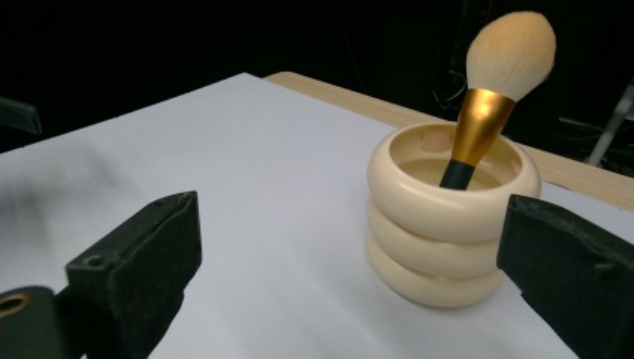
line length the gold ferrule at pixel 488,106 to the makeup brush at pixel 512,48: 0.035 m
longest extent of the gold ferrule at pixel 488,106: 0.046 m
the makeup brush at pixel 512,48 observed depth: 0.189 m
